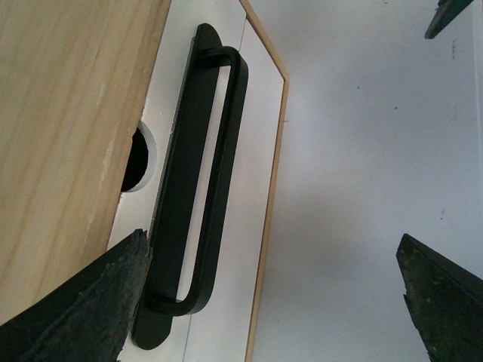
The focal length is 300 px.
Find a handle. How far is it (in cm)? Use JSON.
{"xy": [158, 305], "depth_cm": 15.8}
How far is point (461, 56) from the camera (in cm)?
27.8
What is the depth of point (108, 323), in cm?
7.6
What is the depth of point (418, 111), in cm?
28.1
